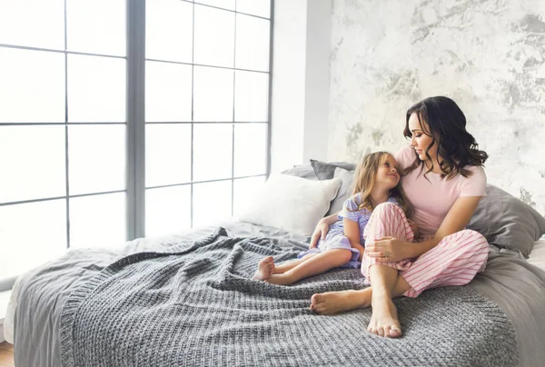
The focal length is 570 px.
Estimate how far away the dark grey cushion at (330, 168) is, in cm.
303.1
